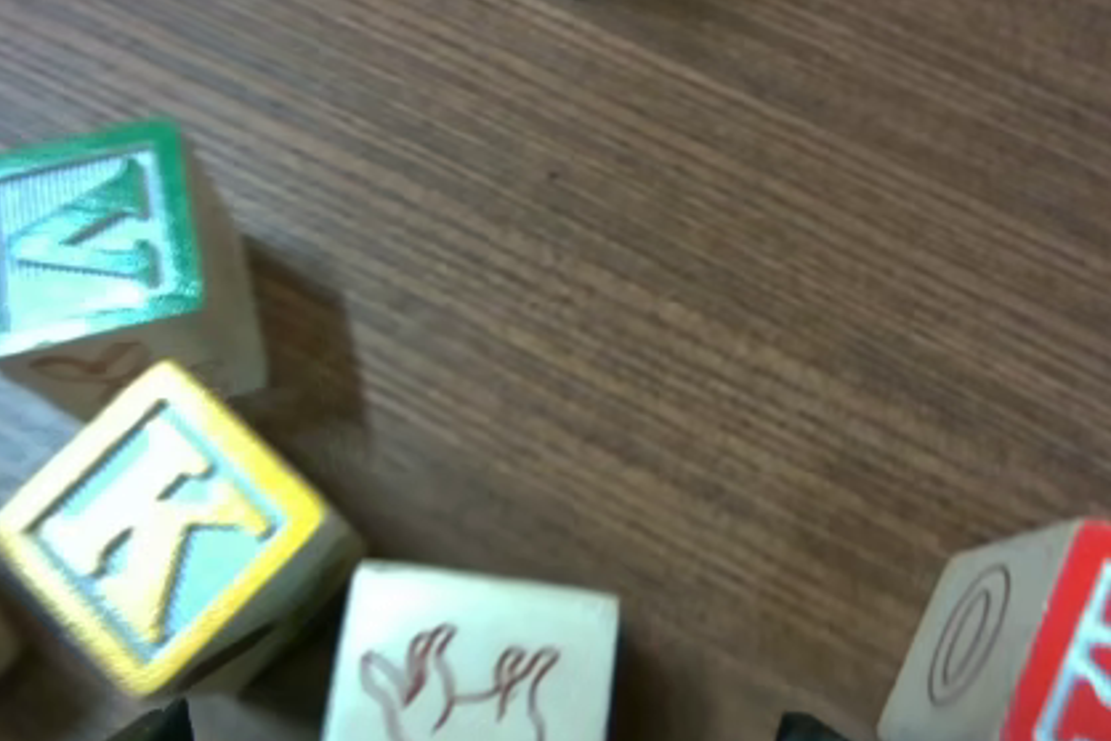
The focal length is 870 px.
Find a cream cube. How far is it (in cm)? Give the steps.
Position in the image: (474, 657)
Edge pixels: (334, 696), (604, 737)
Apparent size = √((604 - 334)² + (737 - 696)²) = 273 px
Real size ≈ 2.9 cm
Distance from the camera = focal length × real size / apparent size = 870 × 2.9 / 273 = 9.2 cm
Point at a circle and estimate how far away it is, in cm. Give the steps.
Position in the image: (976, 617)
Edge pixels: (934, 705), (1003, 567)
Apparent size = √((1003 - 934)² + (705 - 567)²) = 154 px
Real size ≈ 1.9 cm
Distance from the camera = focal length × real size / apparent size = 870 × 1.9 / 154 = 10.7 cm
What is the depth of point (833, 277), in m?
0.138
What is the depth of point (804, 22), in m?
0.152
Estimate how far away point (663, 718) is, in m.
0.120
